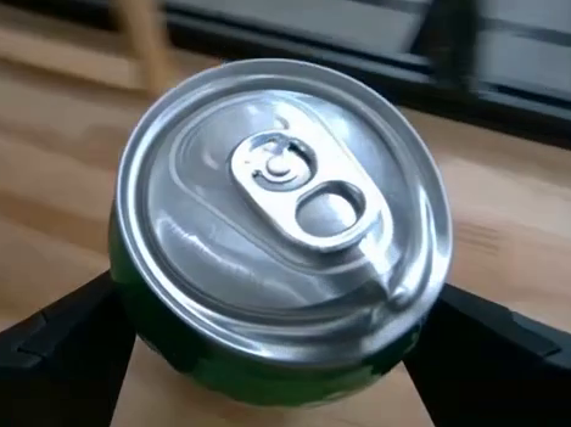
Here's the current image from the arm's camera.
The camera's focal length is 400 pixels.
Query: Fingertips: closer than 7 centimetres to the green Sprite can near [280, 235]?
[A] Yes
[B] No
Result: A
